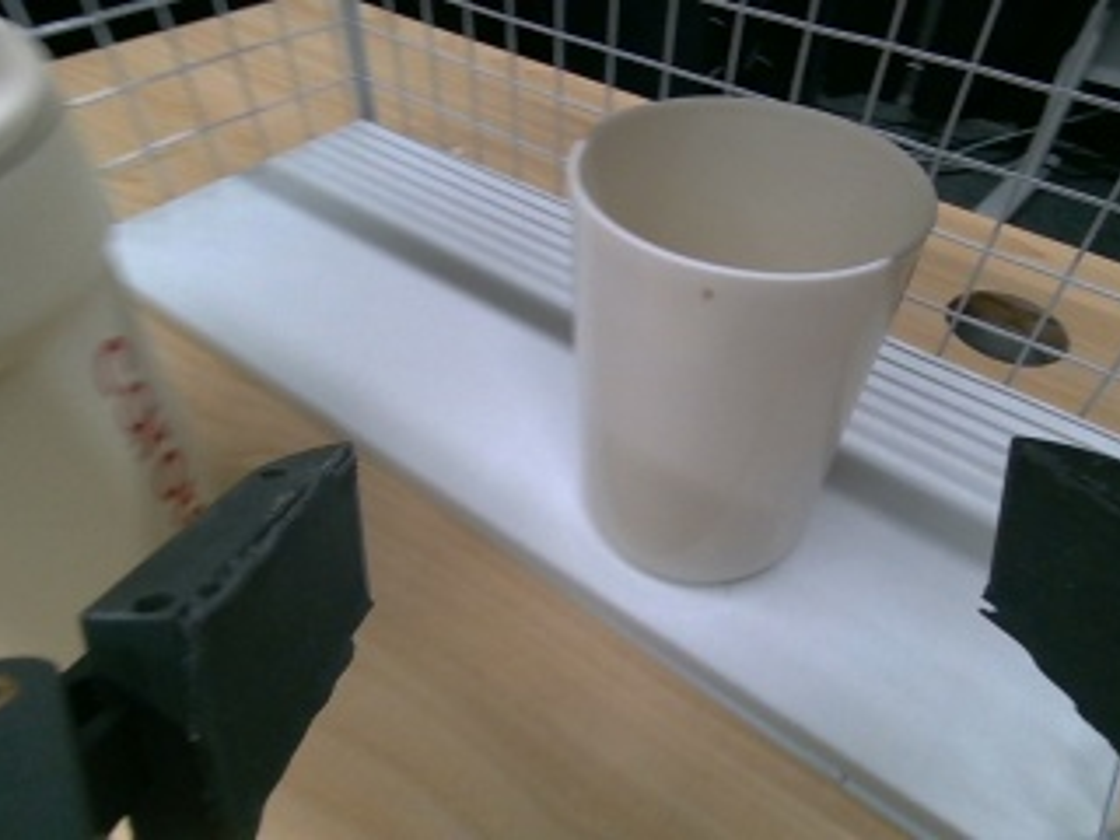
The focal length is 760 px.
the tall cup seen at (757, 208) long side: 11.2 cm
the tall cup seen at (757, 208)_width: 6.1 cm
